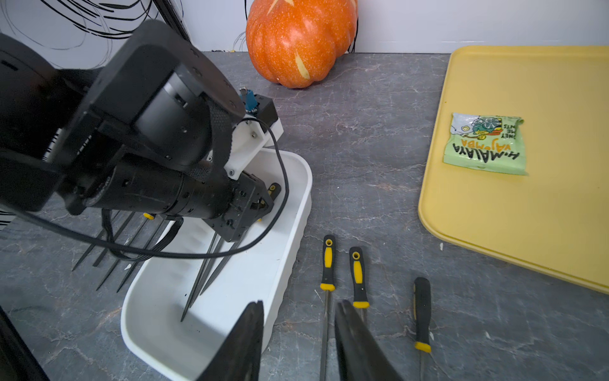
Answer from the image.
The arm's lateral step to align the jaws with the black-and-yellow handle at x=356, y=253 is 0.067 meters right.
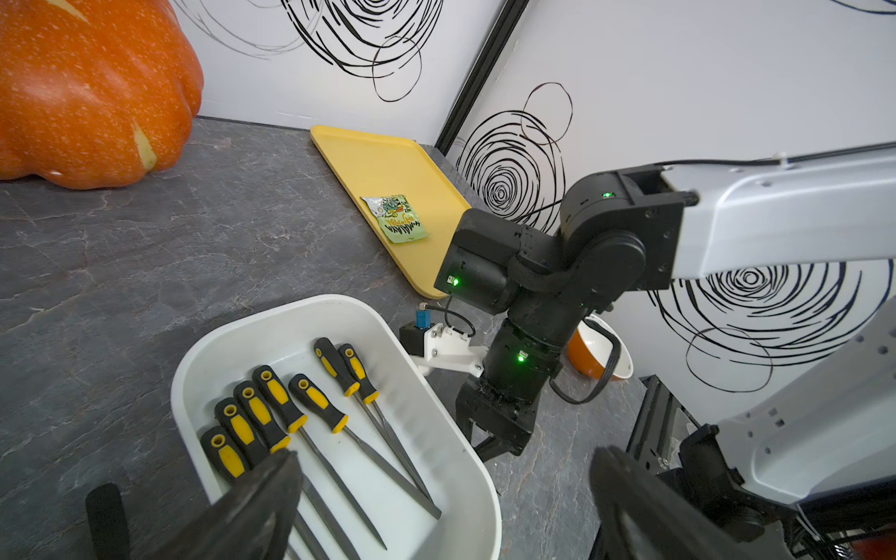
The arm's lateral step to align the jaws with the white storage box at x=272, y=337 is 0.151 meters left.
